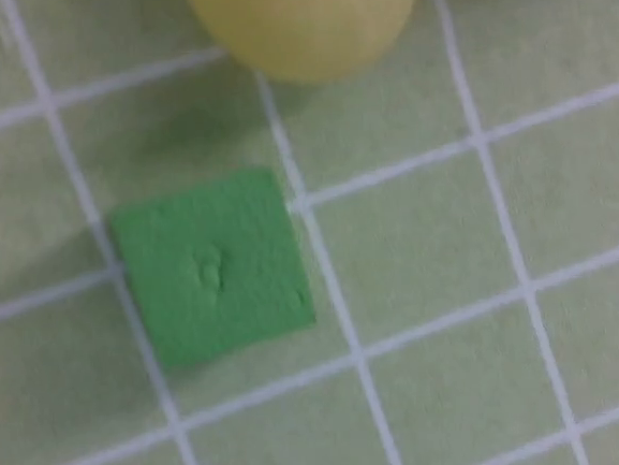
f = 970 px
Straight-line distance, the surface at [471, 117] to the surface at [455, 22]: 2.4cm.
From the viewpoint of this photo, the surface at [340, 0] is 20.5cm away.
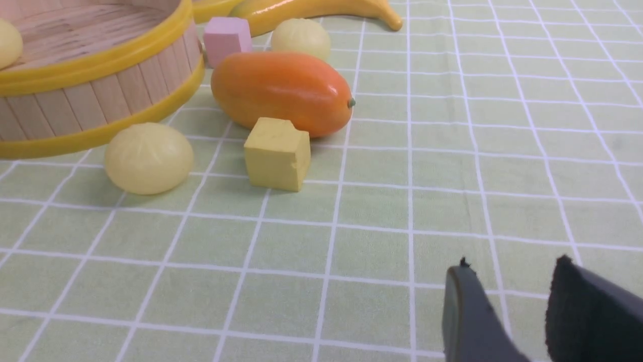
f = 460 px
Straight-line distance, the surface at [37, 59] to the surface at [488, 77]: 39.8cm.
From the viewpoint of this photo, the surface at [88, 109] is 34.1cm away.
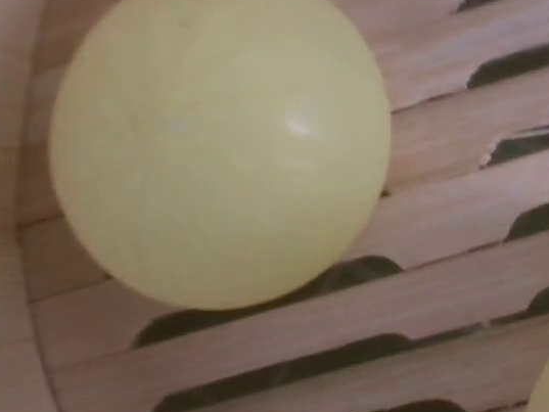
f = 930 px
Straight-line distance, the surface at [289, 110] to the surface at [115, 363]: 6.8cm.
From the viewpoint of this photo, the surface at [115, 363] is 18.0cm away.
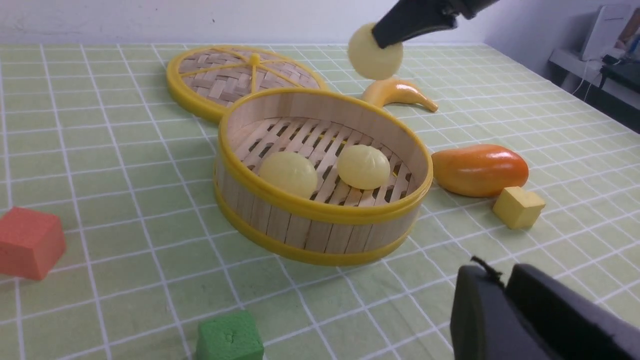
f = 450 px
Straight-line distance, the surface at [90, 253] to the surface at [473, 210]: 40.7cm.
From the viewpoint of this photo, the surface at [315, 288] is 38.7cm away.
